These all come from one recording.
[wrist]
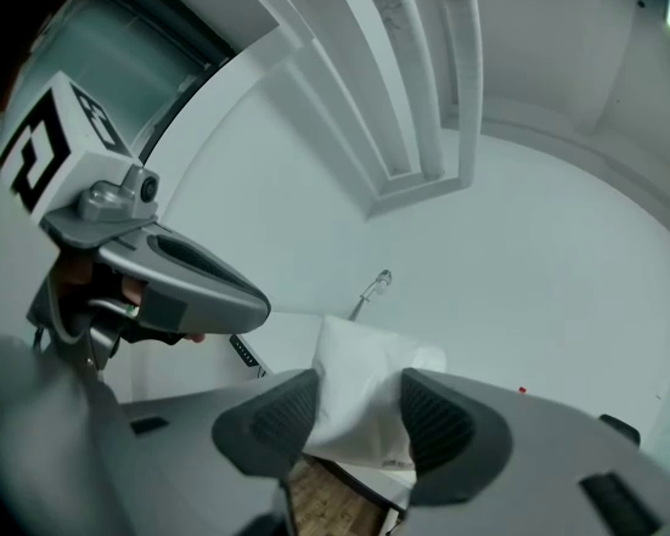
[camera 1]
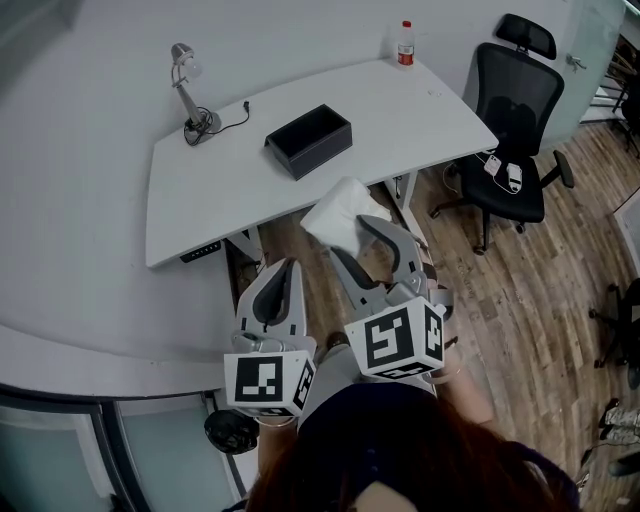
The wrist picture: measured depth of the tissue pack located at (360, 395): 0.097 m
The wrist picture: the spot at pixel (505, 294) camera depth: 0.645 m
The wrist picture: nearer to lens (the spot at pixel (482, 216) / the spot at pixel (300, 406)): The spot at pixel (300, 406)
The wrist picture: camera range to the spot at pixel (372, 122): 0.879 m
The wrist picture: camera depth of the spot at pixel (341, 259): 1.118 m
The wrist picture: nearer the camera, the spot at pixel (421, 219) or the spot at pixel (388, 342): The spot at pixel (388, 342)
